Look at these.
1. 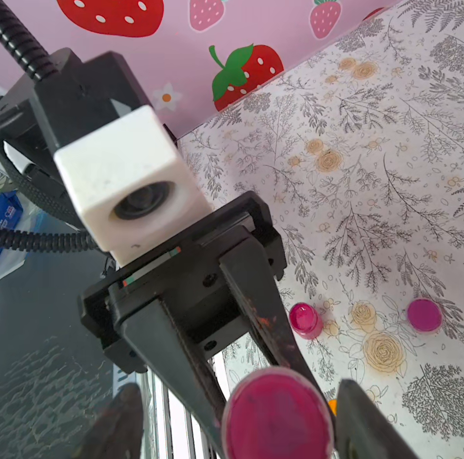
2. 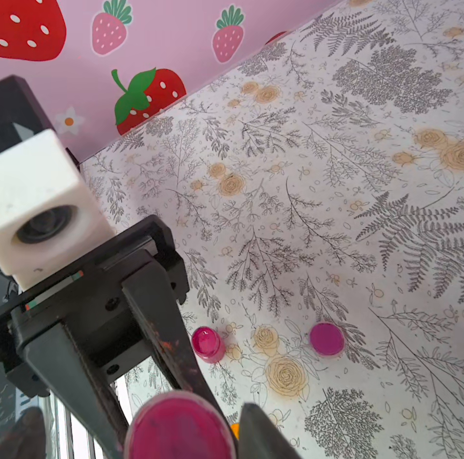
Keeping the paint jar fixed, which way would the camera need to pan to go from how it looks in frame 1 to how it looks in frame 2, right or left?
right
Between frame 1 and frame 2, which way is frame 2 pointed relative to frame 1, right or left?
right
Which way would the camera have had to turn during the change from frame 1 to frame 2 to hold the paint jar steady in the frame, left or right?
left
